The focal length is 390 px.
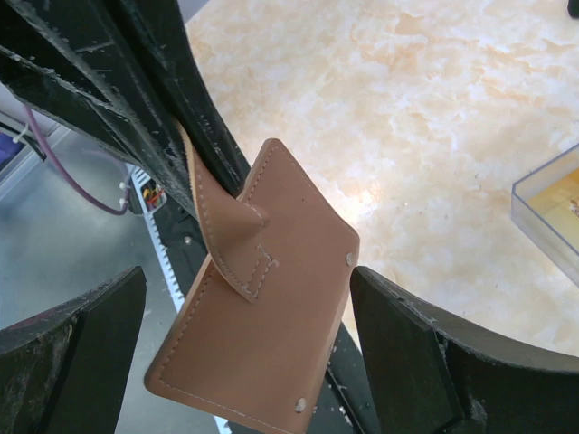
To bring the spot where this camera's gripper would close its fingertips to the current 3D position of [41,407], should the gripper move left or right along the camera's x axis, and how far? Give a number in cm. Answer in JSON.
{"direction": "left", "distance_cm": 3.3}

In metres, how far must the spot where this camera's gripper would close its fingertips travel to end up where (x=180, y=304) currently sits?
0.344

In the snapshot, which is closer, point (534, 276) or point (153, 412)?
point (534, 276)

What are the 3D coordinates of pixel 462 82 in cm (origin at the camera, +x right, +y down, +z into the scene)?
(17.3, -13.5, 40.6)

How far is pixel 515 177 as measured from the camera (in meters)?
0.356

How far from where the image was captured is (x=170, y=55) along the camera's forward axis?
92 mm

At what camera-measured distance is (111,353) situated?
109 mm

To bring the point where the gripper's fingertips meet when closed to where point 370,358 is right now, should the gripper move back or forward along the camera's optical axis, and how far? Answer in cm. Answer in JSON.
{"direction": "back", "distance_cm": 2.1}

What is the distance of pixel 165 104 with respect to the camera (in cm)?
9.9

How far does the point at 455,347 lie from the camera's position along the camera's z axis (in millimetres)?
79

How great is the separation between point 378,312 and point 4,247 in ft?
2.576

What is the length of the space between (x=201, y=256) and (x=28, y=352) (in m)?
0.405

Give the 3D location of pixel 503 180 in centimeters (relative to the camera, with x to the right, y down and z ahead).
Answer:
(18.8, -3.2, 35.9)

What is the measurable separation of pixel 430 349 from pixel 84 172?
68.2cm

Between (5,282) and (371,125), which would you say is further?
(5,282)

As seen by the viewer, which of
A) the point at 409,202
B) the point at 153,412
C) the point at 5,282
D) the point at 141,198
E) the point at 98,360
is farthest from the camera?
the point at 5,282

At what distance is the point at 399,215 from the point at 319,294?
0.238 metres

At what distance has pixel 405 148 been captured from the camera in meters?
0.409

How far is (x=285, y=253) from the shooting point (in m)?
0.146

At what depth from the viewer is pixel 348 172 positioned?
16.85 inches

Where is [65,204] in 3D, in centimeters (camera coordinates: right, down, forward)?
(-37.9, -2.1, 63.2)

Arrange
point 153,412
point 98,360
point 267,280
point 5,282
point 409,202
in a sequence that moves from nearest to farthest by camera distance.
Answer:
point 98,360
point 267,280
point 409,202
point 153,412
point 5,282

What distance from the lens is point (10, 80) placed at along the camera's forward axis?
0.377ft

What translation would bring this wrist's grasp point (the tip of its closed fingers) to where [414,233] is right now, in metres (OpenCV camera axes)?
(0.133, -0.006, 0.228)

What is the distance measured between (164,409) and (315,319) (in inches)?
13.38

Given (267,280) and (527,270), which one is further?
(527,270)

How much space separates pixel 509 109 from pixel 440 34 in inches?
4.74
